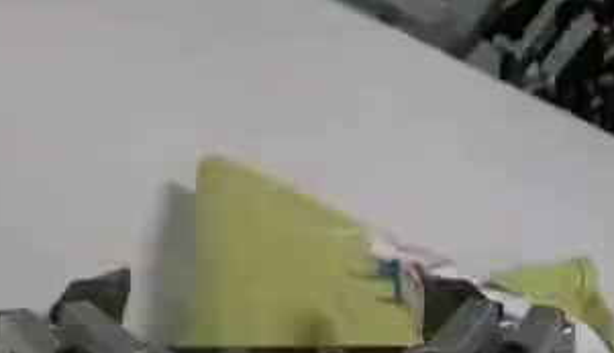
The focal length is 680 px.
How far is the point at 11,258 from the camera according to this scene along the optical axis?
0.753ft

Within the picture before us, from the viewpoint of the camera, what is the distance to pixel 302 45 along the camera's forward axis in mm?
508

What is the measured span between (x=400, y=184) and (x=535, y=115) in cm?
28.7

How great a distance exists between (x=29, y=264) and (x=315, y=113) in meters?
0.24

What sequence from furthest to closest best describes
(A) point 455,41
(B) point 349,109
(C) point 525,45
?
(C) point 525,45
(A) point 455,41
(B) point 349,109

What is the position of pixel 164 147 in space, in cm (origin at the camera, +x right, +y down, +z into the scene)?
(-7.0, -1.4, 32.3)

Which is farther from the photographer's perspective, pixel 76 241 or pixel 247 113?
pixel 247 113

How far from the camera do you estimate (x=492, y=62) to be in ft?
4.63

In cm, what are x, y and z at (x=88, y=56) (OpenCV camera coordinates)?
(-11.9, -6.5, 35.1)

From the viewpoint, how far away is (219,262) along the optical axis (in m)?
0.28

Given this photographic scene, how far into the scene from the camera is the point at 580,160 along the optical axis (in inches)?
23.83

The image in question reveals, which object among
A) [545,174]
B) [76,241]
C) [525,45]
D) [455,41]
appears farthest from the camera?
[525,45]

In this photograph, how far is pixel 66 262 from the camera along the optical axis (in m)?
0.24

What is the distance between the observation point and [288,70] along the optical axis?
0.46 metres

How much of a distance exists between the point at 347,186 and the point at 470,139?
178 millimetres

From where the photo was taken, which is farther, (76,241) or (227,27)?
(227,27)

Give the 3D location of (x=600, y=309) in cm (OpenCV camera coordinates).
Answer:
(16.6, 7.4, 41.1)

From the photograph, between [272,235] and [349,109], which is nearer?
[272,235]

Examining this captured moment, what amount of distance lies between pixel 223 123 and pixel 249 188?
5.9 centimetres

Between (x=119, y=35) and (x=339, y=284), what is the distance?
0.646 feet

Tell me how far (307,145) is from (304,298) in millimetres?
128

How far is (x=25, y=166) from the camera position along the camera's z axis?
266 millimetres

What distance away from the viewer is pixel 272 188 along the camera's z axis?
0.33 m
